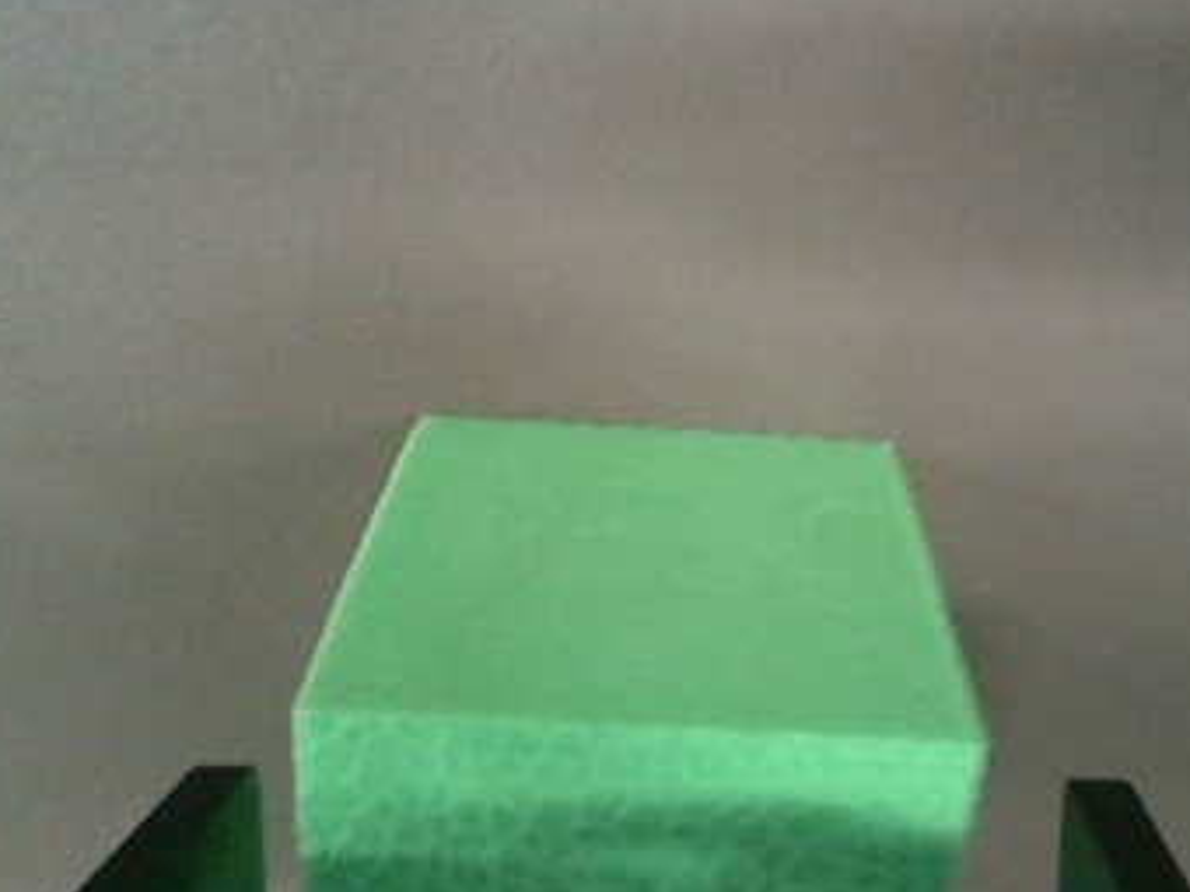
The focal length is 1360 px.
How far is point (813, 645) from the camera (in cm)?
12.9
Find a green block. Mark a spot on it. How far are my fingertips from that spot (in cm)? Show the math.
Where the fingertips would meet: at (664, 846), depth ≈ 16.4 cm
Green block: at (642, 746), depth ≈ 11.6 cm
Forward = object depth - fingertip depth = 11.6 - 16.4 = -4.8 cm
Right of the fingertips ≈ 0.1 cm
Down from the fingertips ≈ -2.7 cm
Distance = sqrt(forward^2 + right^2 + down^2) = sqrt((-4.8)^2 + 0.1^2 + (-2.7)^2) = 5.5 cm
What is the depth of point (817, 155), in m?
0.156
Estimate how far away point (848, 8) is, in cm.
15.0
